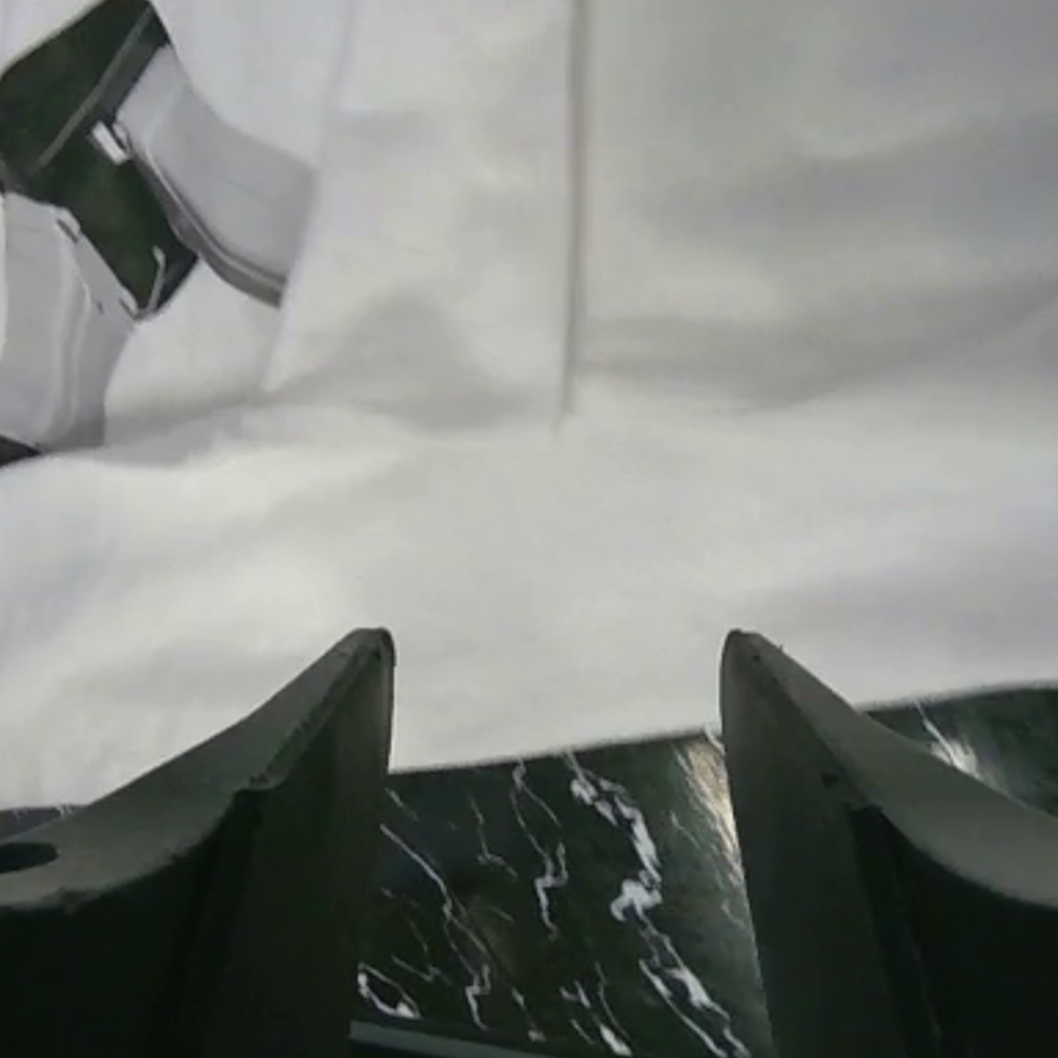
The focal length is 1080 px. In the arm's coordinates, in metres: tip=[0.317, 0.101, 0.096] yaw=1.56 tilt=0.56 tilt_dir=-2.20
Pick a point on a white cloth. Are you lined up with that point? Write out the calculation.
White cloth: pixel (883, 254)
Spot straight below the gripper: (749, 414)
Gap right in the picture ≈ 0.022 m
Gap up in the picture ≈ 0.036 m
Picture right, in the arm's axes = (cos(yaw), sin(yaw)) = (cos(1.56), sin(1.56)) = (0.011, 1.000)
Picture up, in the arm's axes = (-sin(yaw), cos(yaw)) = (-1.000, 0.011)
Move = gap right × picture right + gap up × picture up = 0.022 × (0.011, 1.000) + 0.036 × (-1.000, 0.011) = (-0.036, 0.022) m
Target = tip + move = (0.317, 0.101) + (-0.036, 0.022) = (0.281, 0.123) m
Distance to move = √((-0.036)² + 0.022²) = 0.042 m
Lined up (within 0.02 m)? 0.042 ≥ 0.02, so no
